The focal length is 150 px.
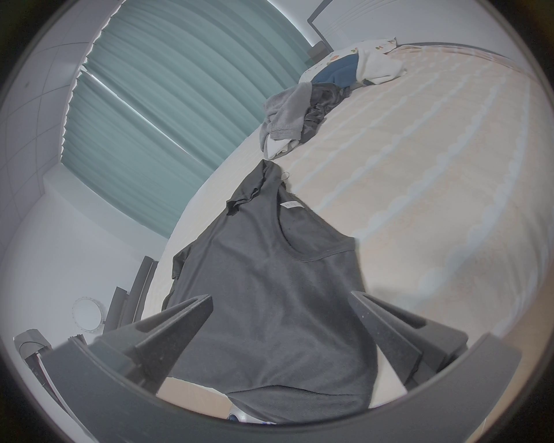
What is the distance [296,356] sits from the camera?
0.107m

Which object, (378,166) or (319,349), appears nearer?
(319,349)

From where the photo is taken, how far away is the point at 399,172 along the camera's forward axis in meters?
0.140

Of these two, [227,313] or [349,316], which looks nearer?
[349,316]

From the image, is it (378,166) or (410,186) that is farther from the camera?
(378,166)

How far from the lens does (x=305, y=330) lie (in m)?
0.119

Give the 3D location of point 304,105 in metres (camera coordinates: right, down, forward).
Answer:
(0.075, -0.313, 0.336)

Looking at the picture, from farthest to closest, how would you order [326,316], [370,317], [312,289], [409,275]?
[312,289] → [326,316] → [409,275] → [370,317]

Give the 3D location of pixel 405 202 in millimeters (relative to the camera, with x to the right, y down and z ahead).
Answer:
(131, -20, 122)

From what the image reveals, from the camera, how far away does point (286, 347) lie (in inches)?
4.73

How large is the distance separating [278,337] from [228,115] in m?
1.708

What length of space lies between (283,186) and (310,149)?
0.373 ft

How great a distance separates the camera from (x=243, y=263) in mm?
241

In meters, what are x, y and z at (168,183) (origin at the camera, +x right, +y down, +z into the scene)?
(-1.391, -0.496, 1.648)

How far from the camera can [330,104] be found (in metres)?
0.350

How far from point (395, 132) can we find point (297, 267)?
0.808ft

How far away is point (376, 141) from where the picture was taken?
7.36 inches

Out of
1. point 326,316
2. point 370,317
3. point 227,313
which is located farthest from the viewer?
point 227,313

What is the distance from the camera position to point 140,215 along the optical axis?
74.05 inches

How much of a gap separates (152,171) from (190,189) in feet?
1.847

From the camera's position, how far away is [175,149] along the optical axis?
1.386 meters

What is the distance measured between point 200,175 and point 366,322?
6.453ft

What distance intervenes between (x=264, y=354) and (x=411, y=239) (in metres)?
0.184
